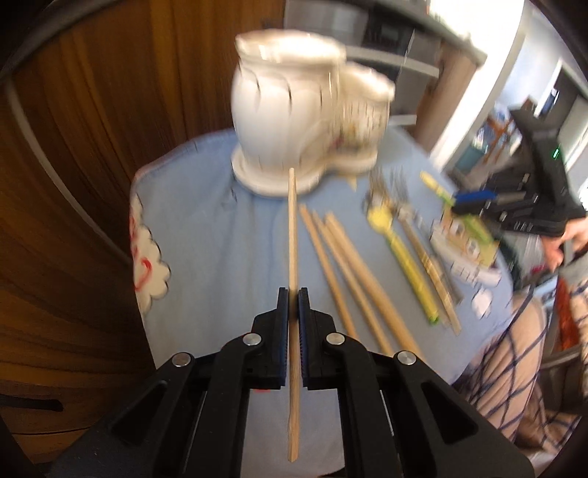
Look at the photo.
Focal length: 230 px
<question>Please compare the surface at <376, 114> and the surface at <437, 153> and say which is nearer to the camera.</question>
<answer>the surface at <376, 114></answer>
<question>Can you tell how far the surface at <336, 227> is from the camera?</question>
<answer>roughly 22.1 cm</answer>
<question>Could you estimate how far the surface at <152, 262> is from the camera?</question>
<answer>roughly 17.8 cm</answer>
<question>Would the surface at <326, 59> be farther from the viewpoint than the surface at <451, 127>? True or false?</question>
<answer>false</answer>
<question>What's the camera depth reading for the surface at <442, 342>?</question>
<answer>roughly 17.3 cm</answer>
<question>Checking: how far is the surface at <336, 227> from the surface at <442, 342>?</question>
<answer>roughly 16.4 cm</answer>
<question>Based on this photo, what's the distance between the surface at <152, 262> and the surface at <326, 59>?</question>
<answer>roughly 21.7 cm</answer>
